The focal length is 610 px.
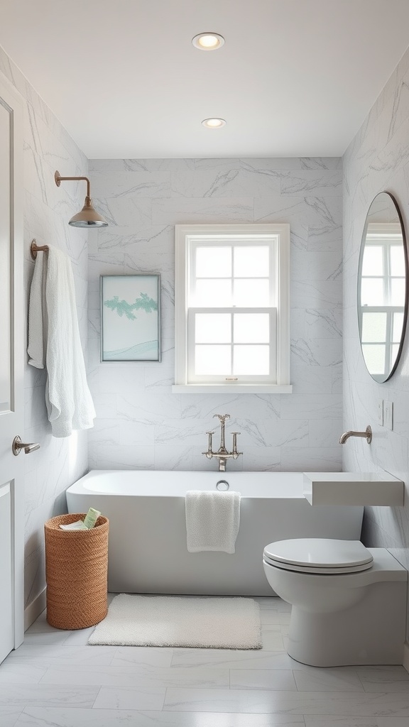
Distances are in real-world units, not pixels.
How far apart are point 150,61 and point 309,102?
928mm

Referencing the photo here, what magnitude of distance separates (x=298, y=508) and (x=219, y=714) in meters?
1.28

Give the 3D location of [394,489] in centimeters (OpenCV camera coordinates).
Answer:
(86, 57, 276)

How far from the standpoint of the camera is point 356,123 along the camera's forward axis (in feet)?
11.6

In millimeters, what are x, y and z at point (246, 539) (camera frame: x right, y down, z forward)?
(234, 972, 3355)

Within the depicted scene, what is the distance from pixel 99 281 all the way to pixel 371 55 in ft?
7.36

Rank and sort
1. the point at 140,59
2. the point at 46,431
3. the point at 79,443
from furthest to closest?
the point at 79,443 > the point at 46,431 > the point at 140,59

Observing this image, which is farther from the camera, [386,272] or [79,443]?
[79,443]

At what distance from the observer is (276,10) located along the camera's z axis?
94.2 inches

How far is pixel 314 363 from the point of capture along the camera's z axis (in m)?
4.15

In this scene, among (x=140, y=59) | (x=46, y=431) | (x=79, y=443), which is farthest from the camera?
(x=79, y=443)

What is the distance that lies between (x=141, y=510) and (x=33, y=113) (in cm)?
217

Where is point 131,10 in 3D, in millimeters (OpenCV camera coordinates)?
(-290, -1393, 2393)

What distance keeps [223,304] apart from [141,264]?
24.8 inches

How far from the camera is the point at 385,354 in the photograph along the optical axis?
2.99 metres

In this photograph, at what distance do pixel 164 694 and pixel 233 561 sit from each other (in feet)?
3.38

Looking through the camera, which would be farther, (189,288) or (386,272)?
(189,288)

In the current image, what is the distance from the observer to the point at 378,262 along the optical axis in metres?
3.13

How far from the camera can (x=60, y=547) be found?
2980mm

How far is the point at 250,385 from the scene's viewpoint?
412 centimetres

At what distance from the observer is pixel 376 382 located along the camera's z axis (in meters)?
3.19

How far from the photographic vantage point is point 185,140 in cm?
383

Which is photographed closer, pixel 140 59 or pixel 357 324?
pixel 140 59
